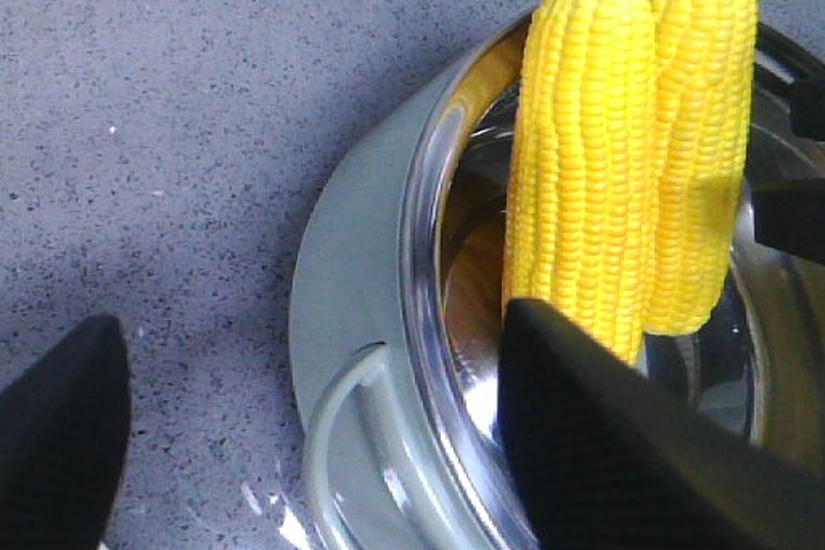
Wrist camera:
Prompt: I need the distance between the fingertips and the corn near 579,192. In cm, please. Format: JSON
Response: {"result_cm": 17.4}

